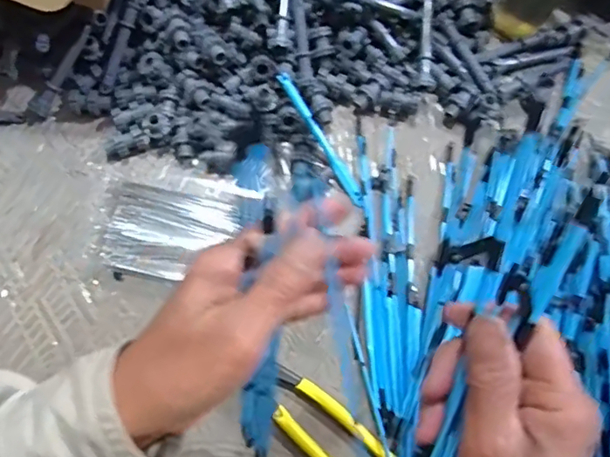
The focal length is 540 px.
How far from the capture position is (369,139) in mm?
535

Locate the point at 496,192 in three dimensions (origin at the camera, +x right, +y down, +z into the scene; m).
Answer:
(0.171, -0.032, 0.498)

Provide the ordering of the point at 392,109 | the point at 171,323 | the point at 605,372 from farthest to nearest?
the point at 392,109 > the point at 605,372 > the point at 171,323

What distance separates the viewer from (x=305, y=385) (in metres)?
0.457

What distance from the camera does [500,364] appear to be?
24.4 cm

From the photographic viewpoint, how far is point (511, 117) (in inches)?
21.58

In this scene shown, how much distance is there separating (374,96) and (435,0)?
10.9 centimetres

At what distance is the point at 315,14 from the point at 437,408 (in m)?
0.413

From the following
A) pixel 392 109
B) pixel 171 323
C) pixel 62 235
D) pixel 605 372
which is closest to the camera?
pixel 171 323

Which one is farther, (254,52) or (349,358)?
(254,52)

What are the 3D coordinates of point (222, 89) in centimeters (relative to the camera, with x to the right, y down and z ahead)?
(-7.8, -13.3, 51.6)

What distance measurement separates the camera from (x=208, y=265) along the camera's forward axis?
23.6 centimetres

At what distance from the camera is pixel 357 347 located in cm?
47.4

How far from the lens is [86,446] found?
220 mm

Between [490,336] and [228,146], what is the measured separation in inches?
13.17

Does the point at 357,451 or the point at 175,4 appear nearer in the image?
the point at 357,451

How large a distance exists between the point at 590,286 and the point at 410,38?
0.913 feet

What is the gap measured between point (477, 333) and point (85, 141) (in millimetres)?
413

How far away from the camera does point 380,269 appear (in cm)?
49.7

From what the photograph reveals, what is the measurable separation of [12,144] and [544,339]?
480 mm

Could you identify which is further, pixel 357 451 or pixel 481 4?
pixel 481 4

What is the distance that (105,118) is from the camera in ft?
1.700

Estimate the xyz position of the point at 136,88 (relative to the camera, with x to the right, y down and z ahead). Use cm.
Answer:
(-16.1, -13.3, 51.0)
